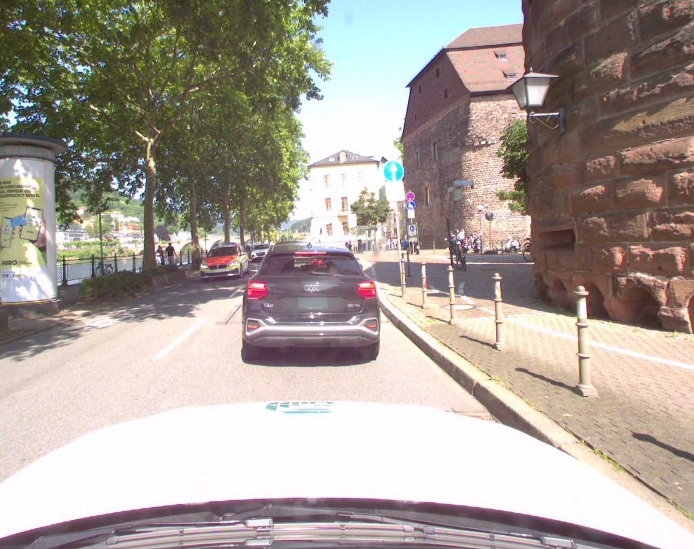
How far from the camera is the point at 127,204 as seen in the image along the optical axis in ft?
91.6

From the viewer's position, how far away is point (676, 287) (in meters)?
5.73

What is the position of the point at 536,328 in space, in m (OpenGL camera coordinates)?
(2.53, -0.70, -6.22)

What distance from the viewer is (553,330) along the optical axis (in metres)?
6.09

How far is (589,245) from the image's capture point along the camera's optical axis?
6685 millimetres

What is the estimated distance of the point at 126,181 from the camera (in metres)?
24.5

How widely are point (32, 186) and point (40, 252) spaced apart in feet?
5.15

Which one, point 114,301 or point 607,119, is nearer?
point 607,119

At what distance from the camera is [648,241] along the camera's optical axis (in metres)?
5.92

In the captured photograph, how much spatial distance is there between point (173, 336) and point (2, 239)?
5.91 meters

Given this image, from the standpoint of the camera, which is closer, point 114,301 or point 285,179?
point 114,301

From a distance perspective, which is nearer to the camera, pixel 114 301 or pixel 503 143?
pixel 114 301

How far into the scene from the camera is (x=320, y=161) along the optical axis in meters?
68.7

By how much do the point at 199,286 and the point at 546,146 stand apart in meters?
12.9

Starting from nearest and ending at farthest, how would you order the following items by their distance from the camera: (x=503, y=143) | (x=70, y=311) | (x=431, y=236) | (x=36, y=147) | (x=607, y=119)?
(x=607, y=119)
(x=36, y=147)
(x=70, y=311)
(x=503, y=143)
(x=431, y=236)

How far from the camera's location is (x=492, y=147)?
1556 inches

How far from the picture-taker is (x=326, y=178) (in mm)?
68350

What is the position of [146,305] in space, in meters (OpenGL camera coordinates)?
(-5.64, -0.86, -11.09)

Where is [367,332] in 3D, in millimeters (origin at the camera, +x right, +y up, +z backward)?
(190, -671, -5151)

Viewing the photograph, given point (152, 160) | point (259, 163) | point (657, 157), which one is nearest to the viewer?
point (657, 157)

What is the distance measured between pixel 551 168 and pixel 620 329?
2.78 m

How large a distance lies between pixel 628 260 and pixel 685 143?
5.06 ft

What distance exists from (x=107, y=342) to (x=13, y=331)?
2.62 m
